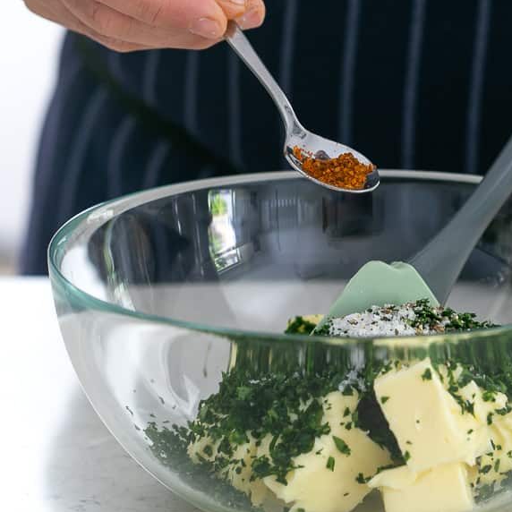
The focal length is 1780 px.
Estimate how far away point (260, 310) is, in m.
0.676
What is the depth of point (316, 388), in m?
0.522
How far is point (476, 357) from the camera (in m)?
0.520
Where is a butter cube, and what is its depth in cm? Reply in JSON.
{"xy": [331, 466], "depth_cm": 52.6}
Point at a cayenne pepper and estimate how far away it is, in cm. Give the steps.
Pixel: (335, 168)
Opposite edges: (296, 159), (367, 177)
Size in the image = sqrt((367 - 296)^2 + (177 - 159)^2) = 73 px
Real size: about 2.7 cm
Distance = focal length * real size / size in the image = 1780 * 2.7 / 73 = 65.8 cm
